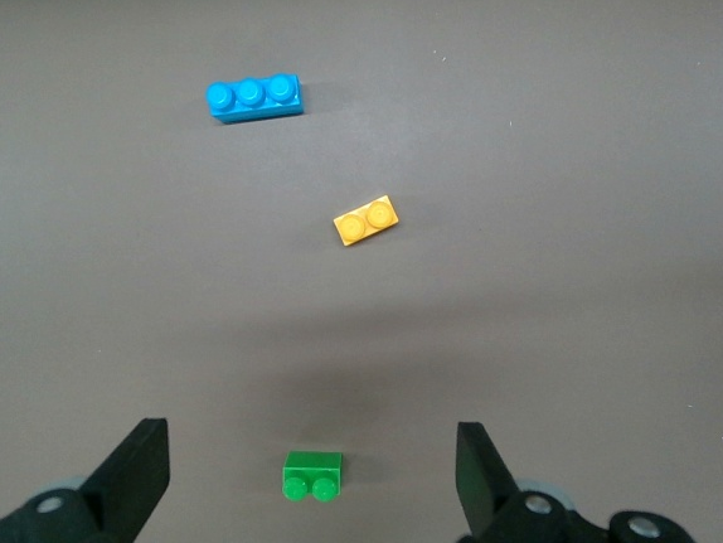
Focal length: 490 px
[INFO] grip width for the green brick located at [315, 473]: 2.4 inches
[INFO] the blue brick located at [251, 98] width (real): 1.7 inches
[INFO] the blue brick located at [251, 98] length: 3.7 inches
[INFO] the green brick located at [315, 473] z-depth: 20.7 inches
[INFO] the small yellow-orange plastic block located at [374, 216] z-depth: 19.8 inches
[INFO] range to the blue brick located at [251, 98]: 19.4 inches
